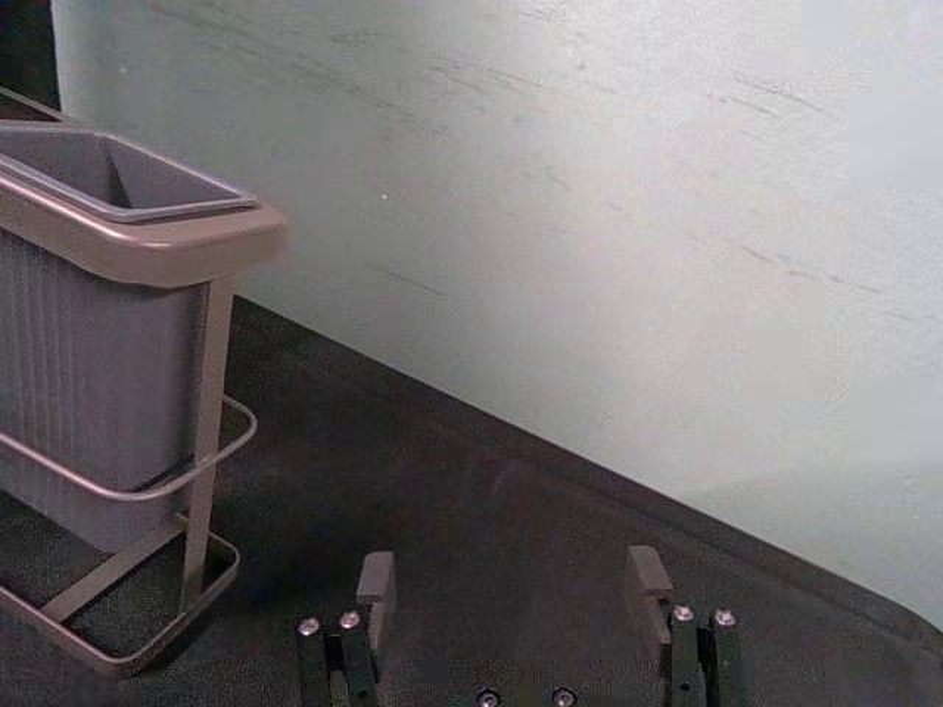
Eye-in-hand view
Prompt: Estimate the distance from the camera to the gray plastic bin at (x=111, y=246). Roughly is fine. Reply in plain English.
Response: In camera coordinates, the gray plastic bin at (x=111, y=246) has a depth of 5 inches.

